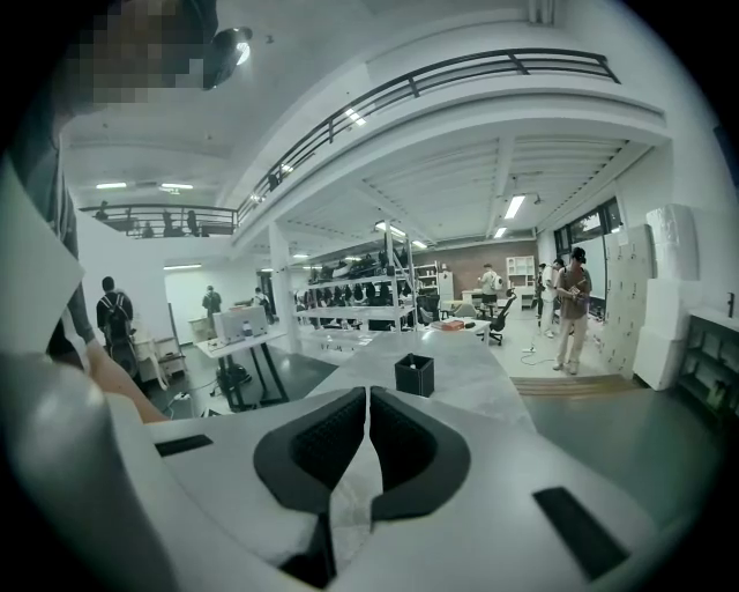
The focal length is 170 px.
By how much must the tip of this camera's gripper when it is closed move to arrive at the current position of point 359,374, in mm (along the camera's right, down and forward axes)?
(-39, 246, 598)

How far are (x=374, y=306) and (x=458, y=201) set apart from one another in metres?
2.763

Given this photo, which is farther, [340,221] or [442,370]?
[340,221]

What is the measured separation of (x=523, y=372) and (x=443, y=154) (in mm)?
3052

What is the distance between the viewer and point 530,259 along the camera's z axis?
420.5cm

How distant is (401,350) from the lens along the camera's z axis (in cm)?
90.2

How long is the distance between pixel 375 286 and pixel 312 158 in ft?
6.479

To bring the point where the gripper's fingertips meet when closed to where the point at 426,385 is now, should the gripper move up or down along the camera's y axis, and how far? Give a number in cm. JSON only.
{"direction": "down", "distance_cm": 18.4}

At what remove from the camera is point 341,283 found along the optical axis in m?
2.093

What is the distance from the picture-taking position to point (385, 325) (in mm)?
2731

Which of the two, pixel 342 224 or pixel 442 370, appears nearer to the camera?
pixel 442 370

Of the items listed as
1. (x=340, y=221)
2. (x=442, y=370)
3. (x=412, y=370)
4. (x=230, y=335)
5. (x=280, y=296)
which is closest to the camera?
(x=412, y=370)

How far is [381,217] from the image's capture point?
3735mm

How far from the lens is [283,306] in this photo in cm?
280.3

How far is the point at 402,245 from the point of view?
223.1 cm

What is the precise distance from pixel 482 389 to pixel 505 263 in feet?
18.967

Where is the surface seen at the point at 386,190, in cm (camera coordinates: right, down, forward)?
(25.9, -186.2, 258.7)

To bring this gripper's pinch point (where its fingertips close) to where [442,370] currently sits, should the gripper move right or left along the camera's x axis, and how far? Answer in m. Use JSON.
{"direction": "right", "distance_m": 0.291}

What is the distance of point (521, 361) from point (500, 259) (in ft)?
12.329

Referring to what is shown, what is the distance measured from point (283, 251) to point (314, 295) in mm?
1010

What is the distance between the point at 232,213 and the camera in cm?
394.6

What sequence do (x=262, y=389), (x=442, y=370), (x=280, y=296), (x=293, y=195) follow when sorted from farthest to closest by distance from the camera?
(x=280, y=296), (x=293, y=195), (x=262, y=389), (x=442, y=370)

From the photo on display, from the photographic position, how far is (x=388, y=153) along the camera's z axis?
139.6 cm

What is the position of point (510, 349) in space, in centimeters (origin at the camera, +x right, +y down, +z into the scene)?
(249.2, 83.0, 256.0)

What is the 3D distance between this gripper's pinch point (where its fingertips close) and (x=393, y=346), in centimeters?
91.2

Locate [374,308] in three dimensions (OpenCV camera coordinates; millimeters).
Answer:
(58, 73, 2415)

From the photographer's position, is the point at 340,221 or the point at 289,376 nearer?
the point at 289,376
